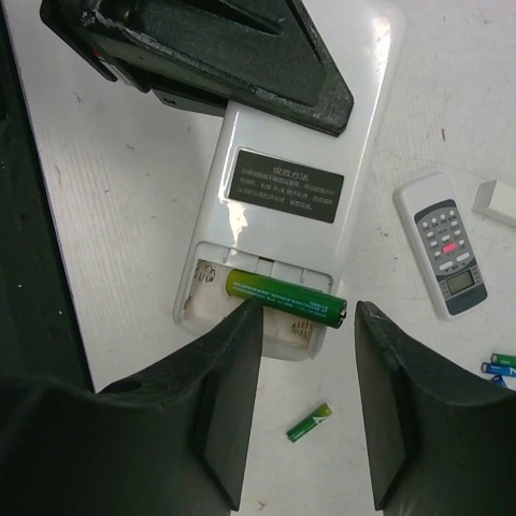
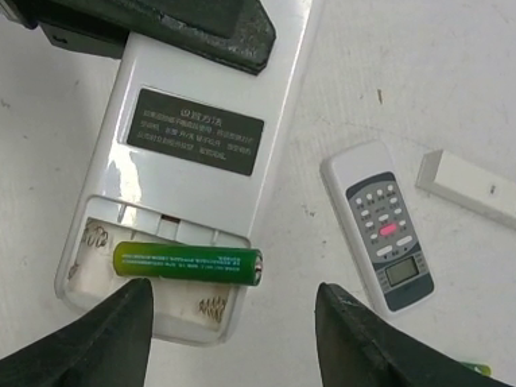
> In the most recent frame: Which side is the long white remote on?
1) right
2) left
1)
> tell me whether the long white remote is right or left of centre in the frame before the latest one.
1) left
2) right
2)
